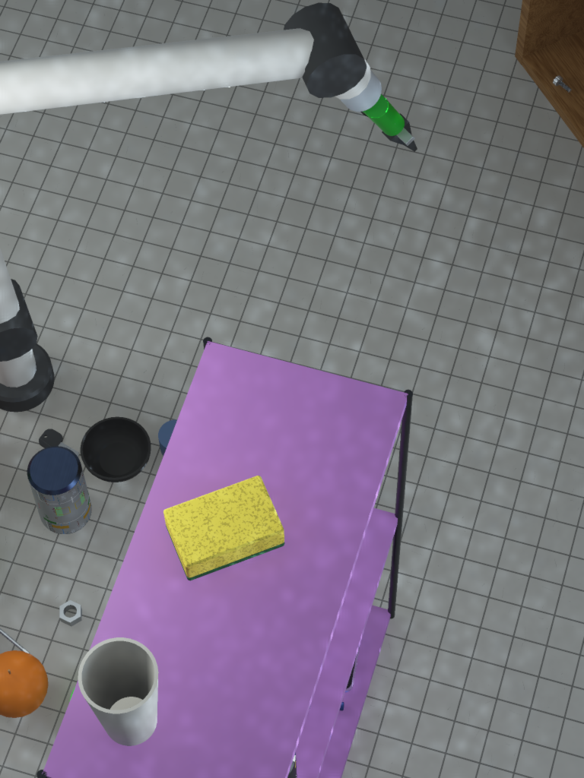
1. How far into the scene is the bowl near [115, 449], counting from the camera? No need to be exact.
2.5 metres from the camera.
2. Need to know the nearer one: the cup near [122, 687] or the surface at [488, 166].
The cup near [122, 687] is in front.
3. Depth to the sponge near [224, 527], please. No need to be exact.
Close to 1.7 metres.
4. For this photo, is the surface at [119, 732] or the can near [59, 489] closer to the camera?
The surface at [119, 732], by the look of it.
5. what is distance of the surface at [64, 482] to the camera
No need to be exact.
2.3 metres or so.
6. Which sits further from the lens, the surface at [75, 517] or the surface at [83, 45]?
I'd go with the surface at [83, 45].
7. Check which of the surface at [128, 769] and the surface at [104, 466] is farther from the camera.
My answer is the surface at [104, 466].
